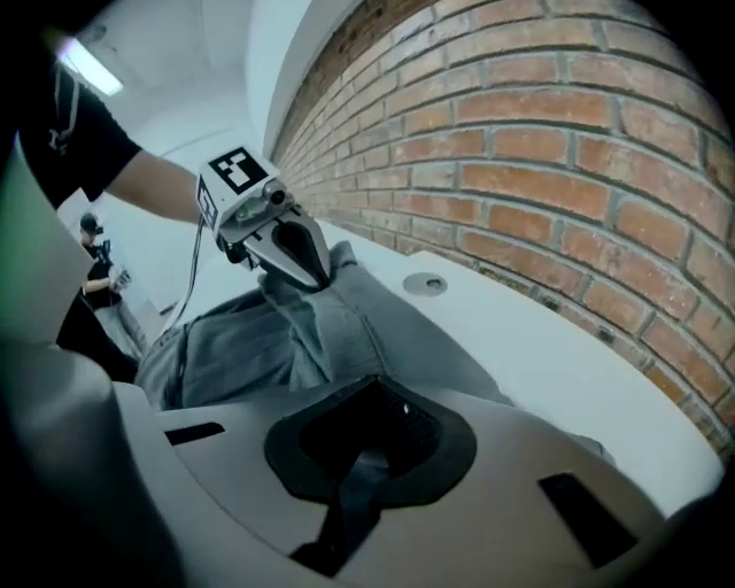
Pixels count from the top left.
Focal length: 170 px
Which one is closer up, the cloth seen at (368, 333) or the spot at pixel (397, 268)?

the cloth seen at (368, 333)

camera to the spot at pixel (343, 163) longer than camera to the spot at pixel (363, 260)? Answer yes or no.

yes

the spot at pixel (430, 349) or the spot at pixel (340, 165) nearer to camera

the spot at pixel (430, 349)

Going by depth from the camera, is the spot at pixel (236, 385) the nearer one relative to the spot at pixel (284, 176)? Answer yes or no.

yes

